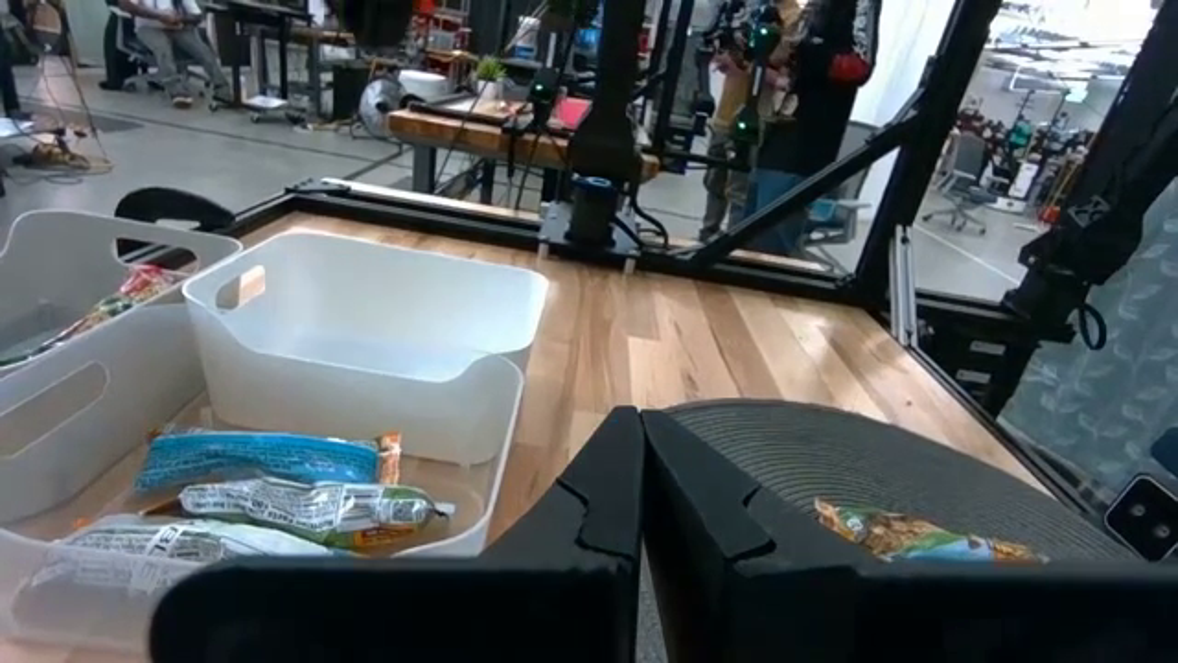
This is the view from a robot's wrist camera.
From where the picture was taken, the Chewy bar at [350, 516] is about 10.3 inches away.
